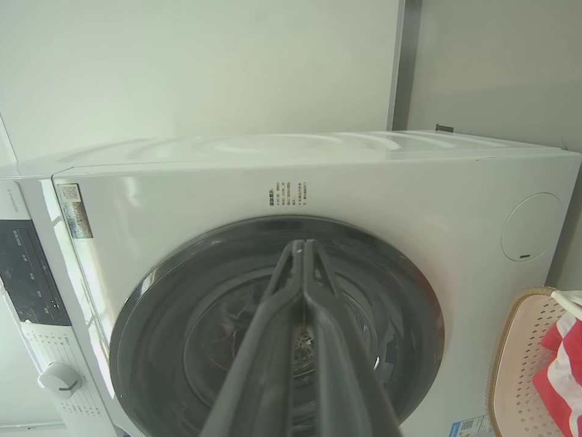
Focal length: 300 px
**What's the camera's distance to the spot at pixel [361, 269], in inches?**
15.6 in.

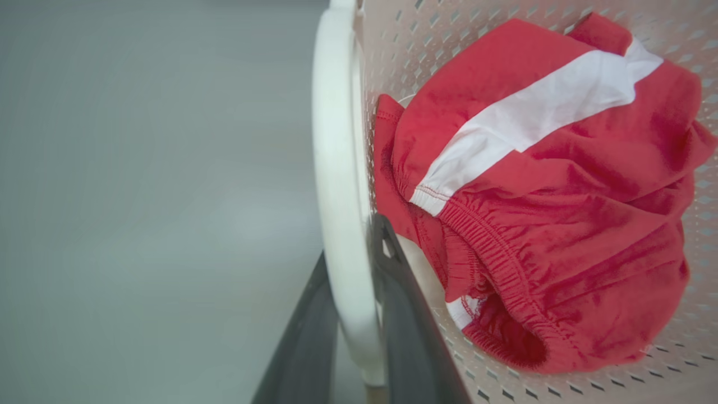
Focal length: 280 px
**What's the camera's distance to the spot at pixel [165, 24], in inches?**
12.4 in.

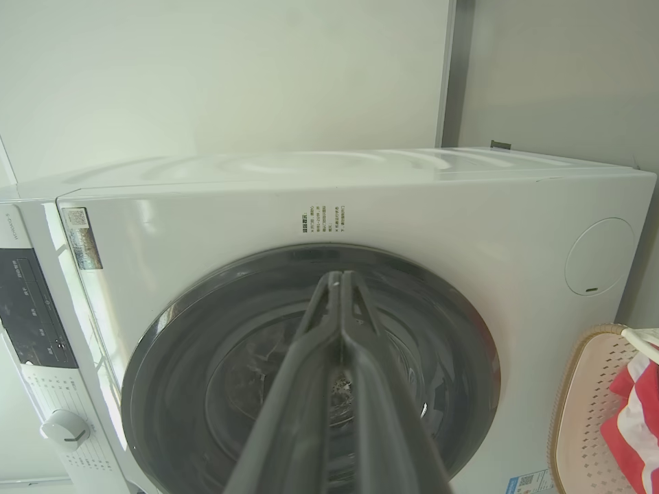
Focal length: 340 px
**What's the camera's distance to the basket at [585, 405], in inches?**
15.3 in.

